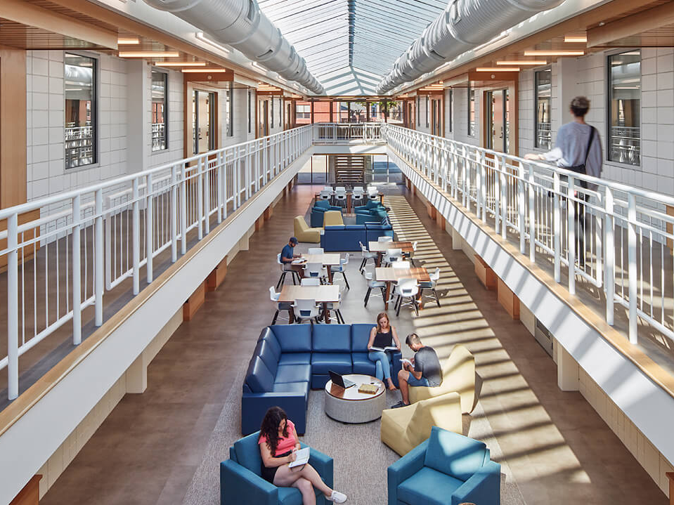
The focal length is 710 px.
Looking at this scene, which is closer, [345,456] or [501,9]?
[501,9]

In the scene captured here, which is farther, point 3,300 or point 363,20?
point 363,20

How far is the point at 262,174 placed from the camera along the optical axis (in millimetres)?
14865

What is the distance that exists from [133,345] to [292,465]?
8.17 feet

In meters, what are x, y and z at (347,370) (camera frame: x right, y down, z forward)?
(0.17, 1.85, 11.14)

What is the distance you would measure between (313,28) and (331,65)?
39.5 ft

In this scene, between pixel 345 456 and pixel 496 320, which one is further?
pixel 496 320

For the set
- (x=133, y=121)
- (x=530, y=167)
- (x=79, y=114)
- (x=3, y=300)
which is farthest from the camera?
(x=133, y=121)

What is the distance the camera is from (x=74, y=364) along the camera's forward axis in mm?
4272

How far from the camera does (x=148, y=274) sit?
6231 millimetres

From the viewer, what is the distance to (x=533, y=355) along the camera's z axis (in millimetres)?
11966

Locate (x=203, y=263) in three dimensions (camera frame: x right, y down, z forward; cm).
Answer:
(-152, 13, 812)

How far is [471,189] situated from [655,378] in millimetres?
9361

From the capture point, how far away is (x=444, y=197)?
12331mm

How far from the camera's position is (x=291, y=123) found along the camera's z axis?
46.0 m

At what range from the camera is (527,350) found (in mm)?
12186

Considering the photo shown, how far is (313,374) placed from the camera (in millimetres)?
11083

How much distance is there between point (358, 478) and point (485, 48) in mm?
7683

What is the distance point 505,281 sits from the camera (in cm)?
758

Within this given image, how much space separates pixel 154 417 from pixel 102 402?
0.72 m

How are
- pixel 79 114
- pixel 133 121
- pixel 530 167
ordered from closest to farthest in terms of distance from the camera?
pixel 530 167 < pixel 79 114 < pixel 133 121

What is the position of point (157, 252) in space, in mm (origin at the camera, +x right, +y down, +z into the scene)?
(-1698, 0, 6752)

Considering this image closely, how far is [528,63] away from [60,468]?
985cm
